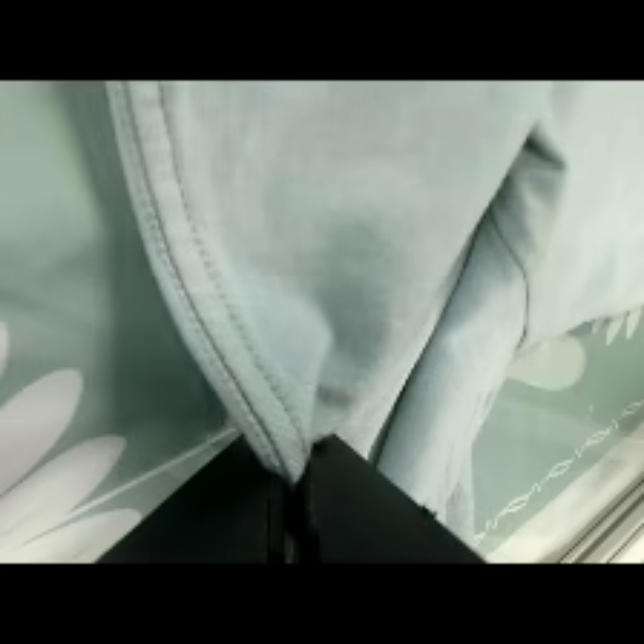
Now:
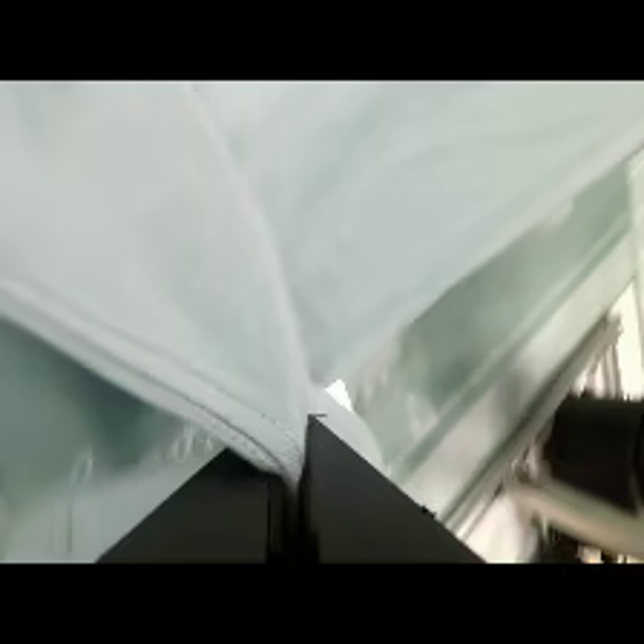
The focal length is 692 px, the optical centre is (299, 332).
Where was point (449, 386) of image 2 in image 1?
out of view
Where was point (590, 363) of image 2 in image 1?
out of view
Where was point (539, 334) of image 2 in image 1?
out of view
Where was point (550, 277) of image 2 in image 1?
out of view
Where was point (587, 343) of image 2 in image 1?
out of view
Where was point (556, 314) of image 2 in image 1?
out of view
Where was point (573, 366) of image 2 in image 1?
out of view
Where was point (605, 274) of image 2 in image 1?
out of view
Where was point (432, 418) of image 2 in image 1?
out of view
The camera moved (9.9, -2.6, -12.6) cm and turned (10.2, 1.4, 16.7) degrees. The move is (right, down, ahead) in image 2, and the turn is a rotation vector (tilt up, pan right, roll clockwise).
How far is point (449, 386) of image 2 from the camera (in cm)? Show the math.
Same point in image 1: out of view, so can't triangulate
Estimated depth: about 51.9 cm
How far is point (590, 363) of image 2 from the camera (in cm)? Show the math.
Same point in image 1: out of view, so can't triangulate
Estimated depth: about 67.6 cm
